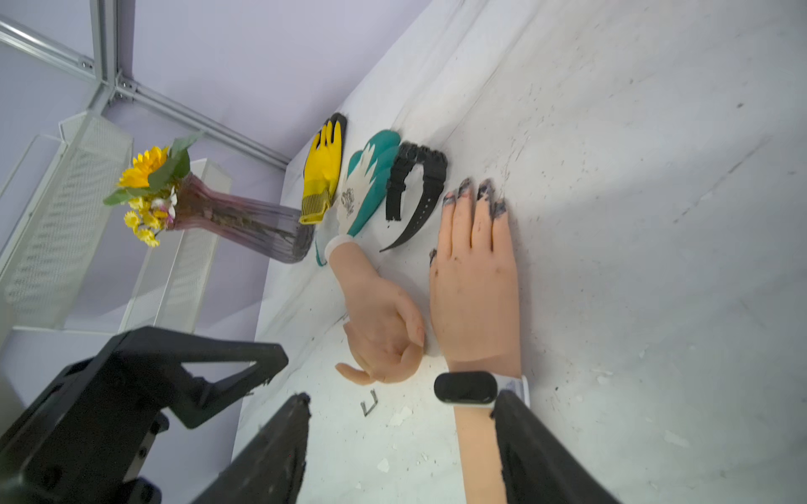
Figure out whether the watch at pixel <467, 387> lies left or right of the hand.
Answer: right
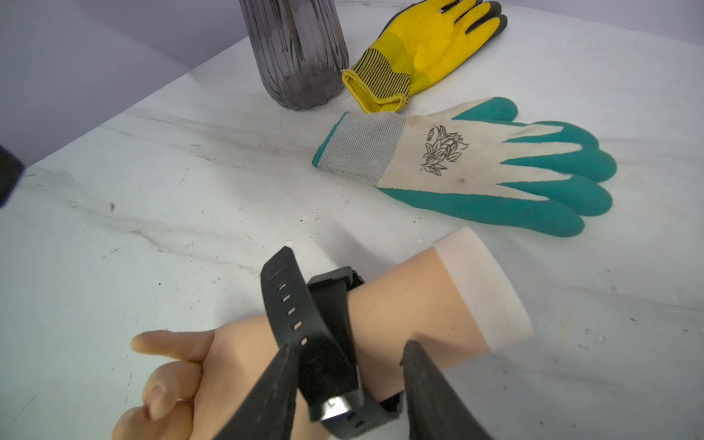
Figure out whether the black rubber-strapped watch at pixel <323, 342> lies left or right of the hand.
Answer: left
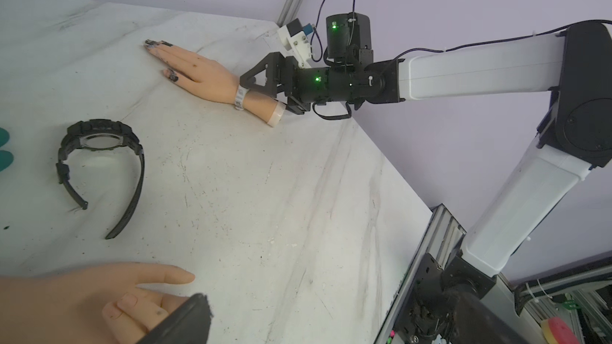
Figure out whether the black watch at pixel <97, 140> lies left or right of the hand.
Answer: left
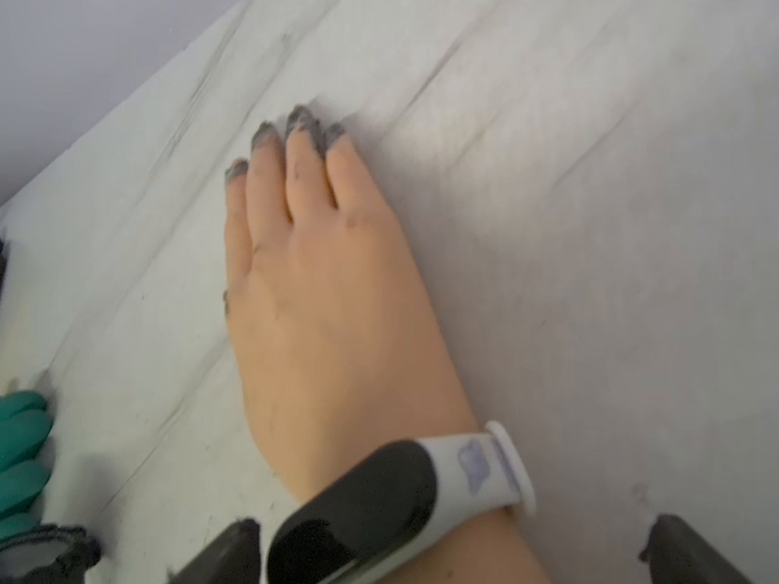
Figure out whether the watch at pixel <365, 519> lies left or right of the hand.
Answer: left
